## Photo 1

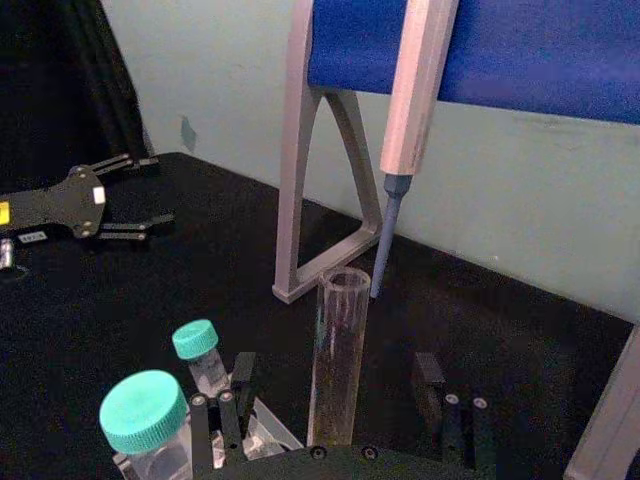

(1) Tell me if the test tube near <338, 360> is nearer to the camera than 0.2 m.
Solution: Yes
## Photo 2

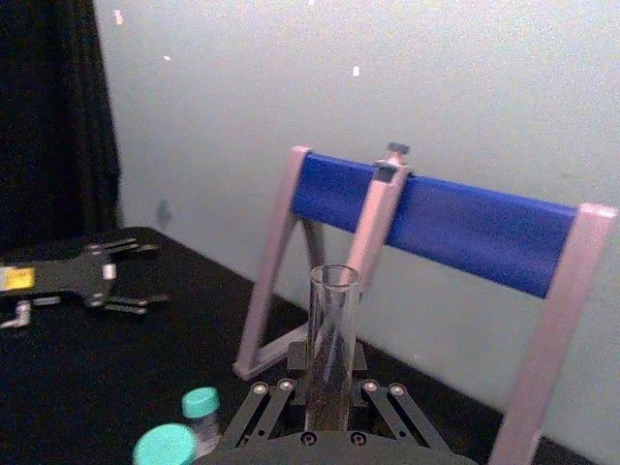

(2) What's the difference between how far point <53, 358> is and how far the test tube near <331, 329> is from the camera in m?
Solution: 0.330
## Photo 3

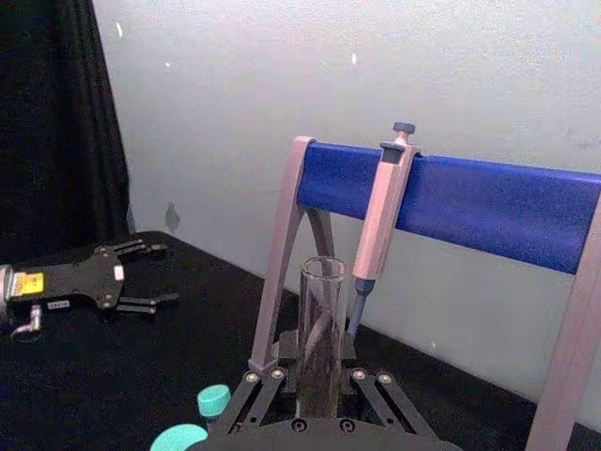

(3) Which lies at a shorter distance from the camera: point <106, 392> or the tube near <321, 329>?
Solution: tube near <321, 329>
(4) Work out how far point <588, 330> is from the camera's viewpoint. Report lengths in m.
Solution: 0.236
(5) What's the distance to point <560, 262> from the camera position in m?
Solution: 0.249
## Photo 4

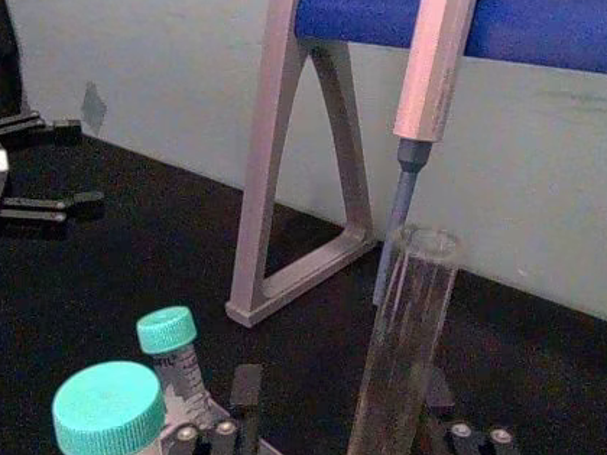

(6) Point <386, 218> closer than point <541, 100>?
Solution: No
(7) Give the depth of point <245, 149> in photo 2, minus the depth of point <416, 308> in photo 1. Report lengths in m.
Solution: 0.258
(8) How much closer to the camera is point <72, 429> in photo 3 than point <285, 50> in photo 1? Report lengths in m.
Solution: 0.138
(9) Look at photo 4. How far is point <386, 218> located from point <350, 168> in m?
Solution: 0.076
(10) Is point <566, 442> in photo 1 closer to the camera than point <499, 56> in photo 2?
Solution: Yes
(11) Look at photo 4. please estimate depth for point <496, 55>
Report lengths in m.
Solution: 0.281
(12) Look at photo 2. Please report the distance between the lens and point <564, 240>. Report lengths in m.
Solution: 0.264
